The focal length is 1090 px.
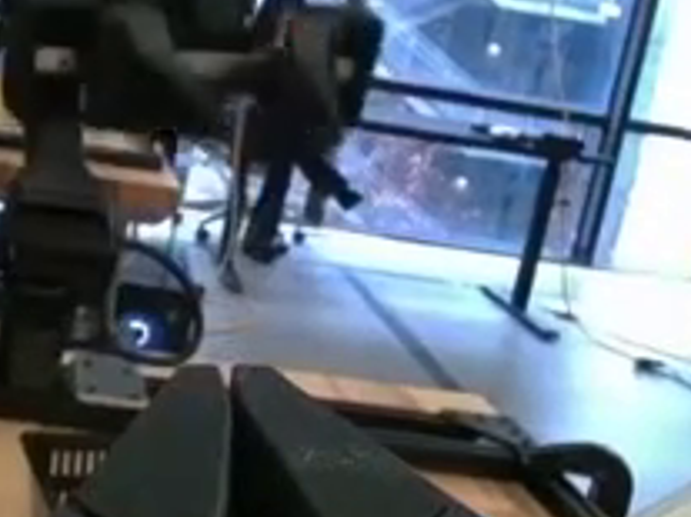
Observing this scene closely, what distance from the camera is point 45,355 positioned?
2.342 ft

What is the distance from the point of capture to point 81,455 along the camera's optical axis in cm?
59.9

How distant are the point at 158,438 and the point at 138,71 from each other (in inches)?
15.92

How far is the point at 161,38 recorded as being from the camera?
1.564 ft

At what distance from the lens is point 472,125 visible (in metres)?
4.69

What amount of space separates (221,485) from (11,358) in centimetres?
66.9

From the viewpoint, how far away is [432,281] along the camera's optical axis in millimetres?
4662

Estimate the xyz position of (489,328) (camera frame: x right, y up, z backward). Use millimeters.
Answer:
(503, -256, -4189)

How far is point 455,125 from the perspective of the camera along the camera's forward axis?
467.0 cm

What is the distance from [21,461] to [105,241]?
0.15 m

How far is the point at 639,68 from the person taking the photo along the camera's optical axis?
478.1 cm

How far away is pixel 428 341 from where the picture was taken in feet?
12.49

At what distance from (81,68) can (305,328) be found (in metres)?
3.18

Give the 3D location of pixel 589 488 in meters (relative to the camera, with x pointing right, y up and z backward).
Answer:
(0.163, -0.159, -0.800)

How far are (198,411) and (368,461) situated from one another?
0.02 m

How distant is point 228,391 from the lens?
10.0 cm

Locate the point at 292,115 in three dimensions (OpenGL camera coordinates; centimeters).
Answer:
(-2.6, 6.6, -50.5)

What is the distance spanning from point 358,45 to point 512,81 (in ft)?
13.96
